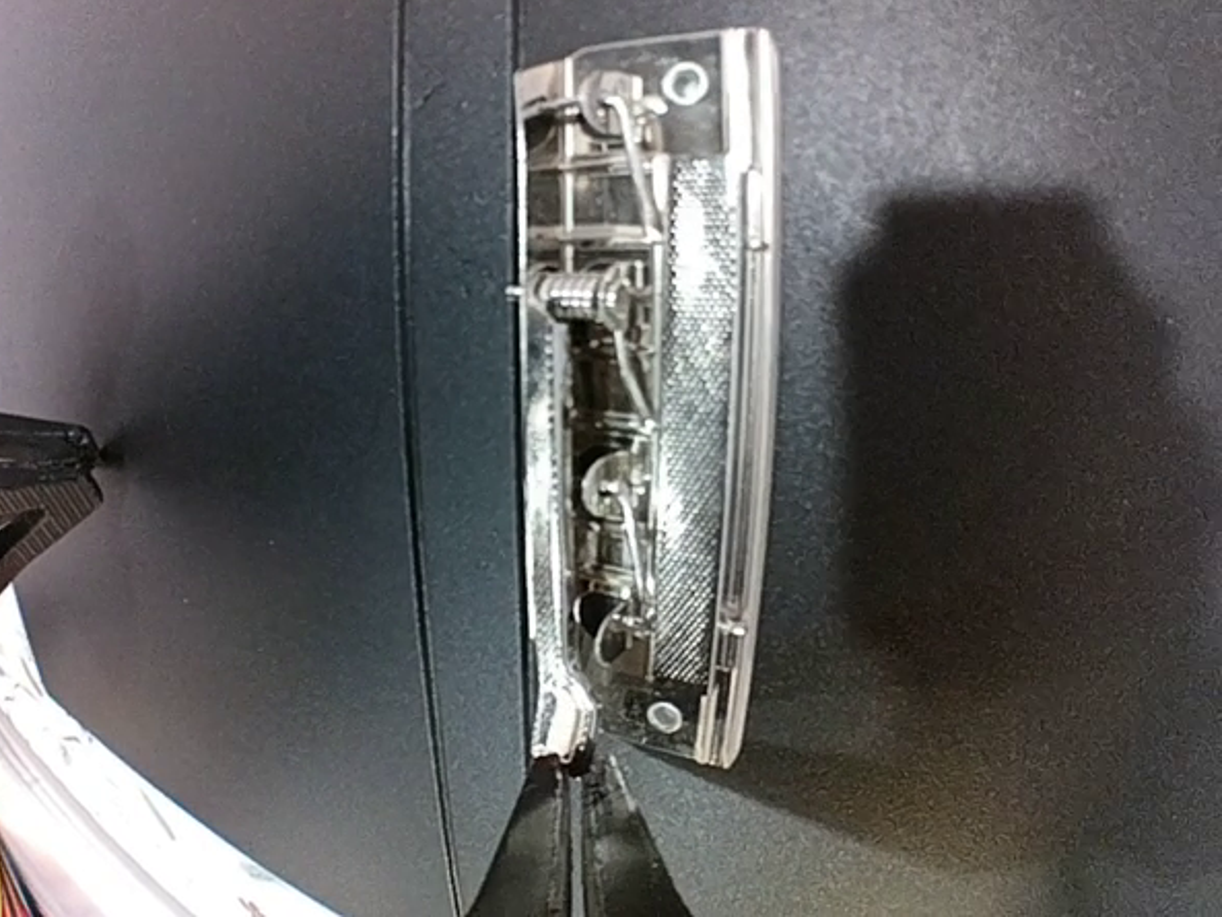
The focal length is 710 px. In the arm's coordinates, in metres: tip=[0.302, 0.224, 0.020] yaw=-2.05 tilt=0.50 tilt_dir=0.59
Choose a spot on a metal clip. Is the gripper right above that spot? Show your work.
Metal clip: at (648, 139)
Going straight down, the gripper lands at: (611, 731)
Error right in the picture ≈ 0.009 m
Error up in the picture ≈ 0.087 m
Picture right, in the arm's axes = (cos(yaw), sin(yaw)) = (cos(-2.05), sin(-2.05)) = (-0.461, -0.887)
Picture up, in the arm's axes = (-sin(yaw), cos(yaw)) = (0.887, -0.461)
Move = error right * picture right + error up * picture up = 0.009 * (-0.461, -0.887) + 0.087 * (0.887, -0.461) = (0.073, -0.048) m
New position = tip + move = (0.302, 0.224) + (0.073, -0.048) = (0.375, 0.176) m
Distance to move = sqrt(0.073^2 + (-0.048)^2) = 0.087 m
Lined up (within 0.02 m)? 0.087 >= 0.02, so no
